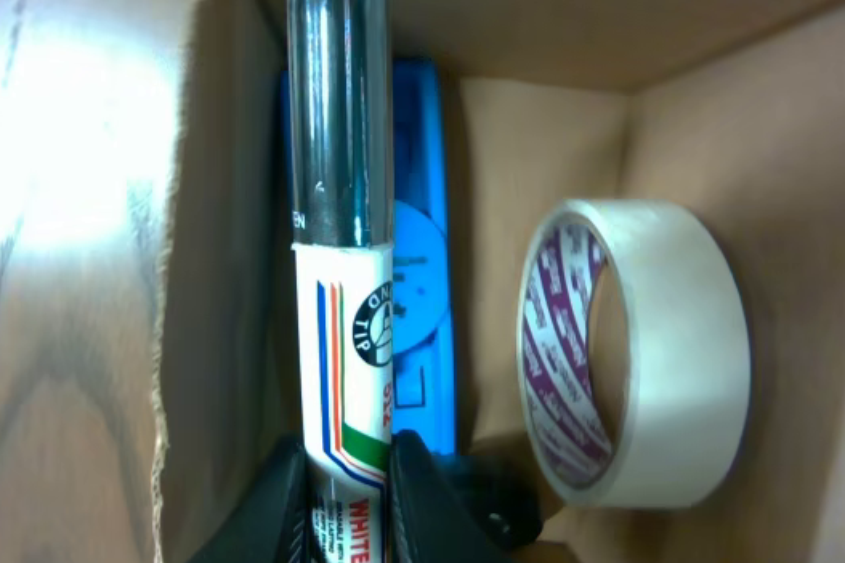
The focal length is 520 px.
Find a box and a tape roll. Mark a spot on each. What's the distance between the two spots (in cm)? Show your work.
Box: pixel (687, 100), depth ≈ 16.3 cm
Tape roll: pixel (654, 464), depth ≈ 12.0 cm
Offset in the image plane ≈ 10.6 cm
Depth offset = 16.3 − 12.0 = 4.3 cm
Distance = √(offset in the image plane² + depth offset²) = √(10.6² + 4.3²) = 11.4 cm
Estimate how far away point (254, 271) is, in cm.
15.8
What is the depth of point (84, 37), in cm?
19.4
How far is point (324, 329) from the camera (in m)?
0.08
